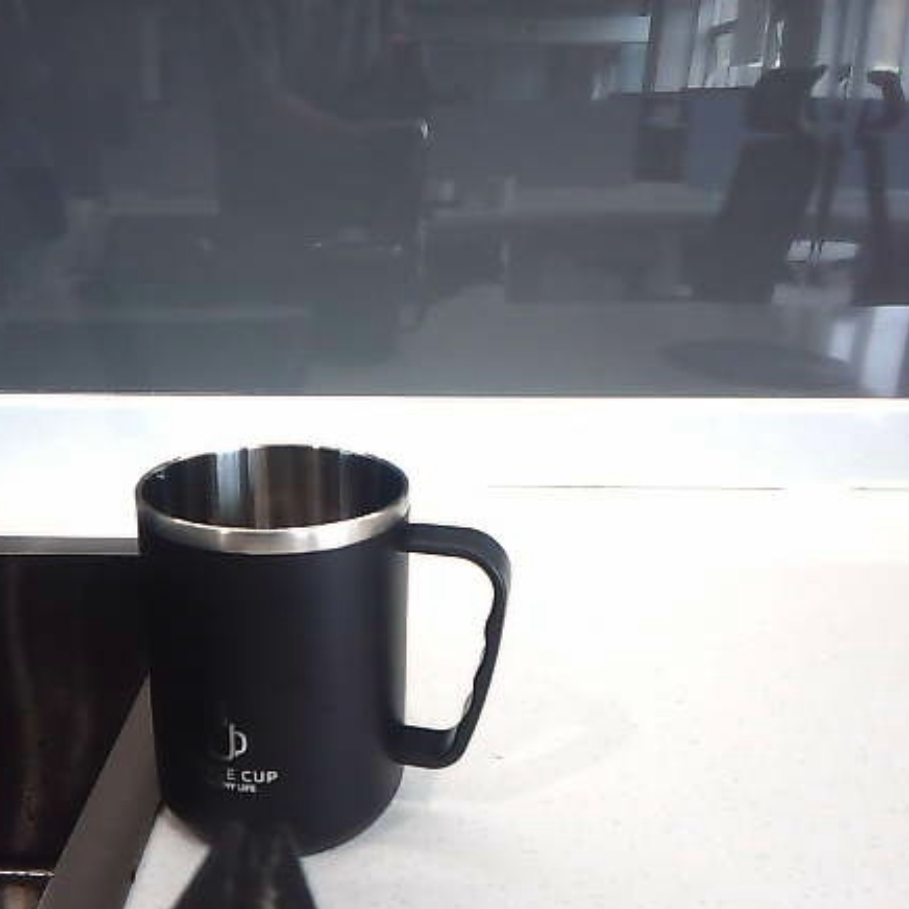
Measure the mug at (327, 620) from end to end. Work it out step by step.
Real size ≈ 12.8 cm
Edges: (317, 447), (341, 840)
Size in the image = √((341 - 317)² + (840 - 447)²) = 394 px
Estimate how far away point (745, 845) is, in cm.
30.2
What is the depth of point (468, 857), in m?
0.30
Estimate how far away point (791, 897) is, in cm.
28.2
